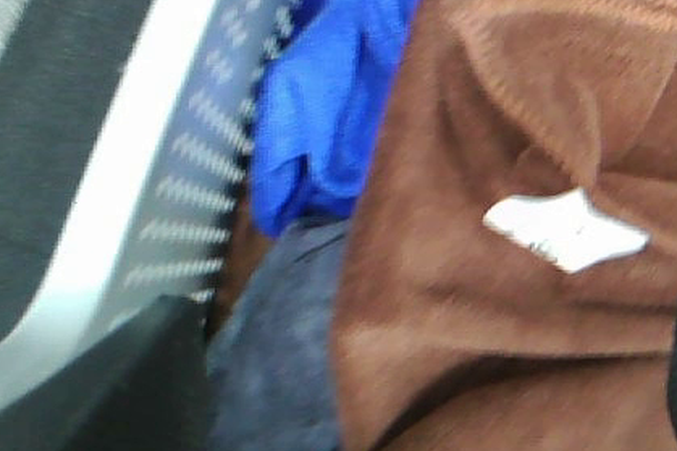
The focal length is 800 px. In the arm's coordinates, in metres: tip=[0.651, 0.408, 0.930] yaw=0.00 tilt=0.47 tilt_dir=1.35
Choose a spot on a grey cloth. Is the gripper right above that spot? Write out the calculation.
Grey cloth: pixel (269, 403)
Where the gripper would land: (386, 289)
Error right in the picture ≈ -0.033 m
Error up in the picture ≈ -0.039 m
Picture right, in the arm's axes = (cos(yaw), sin(yaw)) = (cos(0.00), sin(0.00)) = (1.000, 0.000)
Picture up, in the arm's axes = (-sin(yaw), cos(yaw)) = (0.000, 1.000)
Move = error right × picture right + error up × picture up = -0.033 × (1.000, 0.000) + (-0.039) × (0.000, 1.000) = (-0.033, -0.039) m
Target = tip + move = (0.651, 0.408) + (-0.033, -0.039) = (0.618, 0.369) m
Distance to move = √((-0.033)² + (-0.039)²) = 0.051 m
Lined up (within 0.02 m)? 0.051 ≥ 0.02, so no
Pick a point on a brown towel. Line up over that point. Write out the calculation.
Brown towel: pixel (569, 194)
Where the gripper would land: (386, 289)
Error right in the picture ≈ 0.037 m
Error up in the picture ≈ 0.026 m
Picture right, in the arm's axes = (cos(yaw), sin(yaw)) = (cos(0.00), sin(0.00)) = (1.000, 0.000)
Picture up, in the arm's axes = (-sin(yaw), cos(yaw)) = (0.000, 1.000)
Move = error right × picture right + error up × picture up = 0.037 × (1.000, 0.000) + 0.026 × (0.000, 1.000) = (0.037, 0.026) m
Target = tip + move = (0.651, 0.408) + (0.037, 0.026) = (0.688, 0.434) m
Distance to move = √(0.037² + 0.026²) = 0.045 m
Lined up before moving (within 0.02 m)? 0.045 ≥ 0.02, so no
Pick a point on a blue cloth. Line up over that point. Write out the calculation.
Blue cloth: pixel (336, 63)
Where the gripper would land: (386, 289)
Error right in the picture ≈ -0.016 m
Error up in the picture ≈ 0.069 m
Picture right, in the arm's axes = (cos(yaw), sin(yaw)) = (cos(0.00), sin(0.00)) = (1.000, 0.000)
Picture up, in the arm's axes = (-sin(yaw), cos(yaw)) = (0.000, 1.000)
Move = error right × picture right + error up × picture up = -0.016 × (1.000, 0.000) + 0.069 × (0.000, 1.000) = (-0.016, 0.069) m
Target = tip + move = (0.651, 0.408) + (-0.016, 0.069) = (0.635, 0.477) m
Distance to move = √((-0.016)² + 0.069²) = 0.071 m
Lined up before moving (within 0.02 m)? 0.071 ≥ 0.02, so no
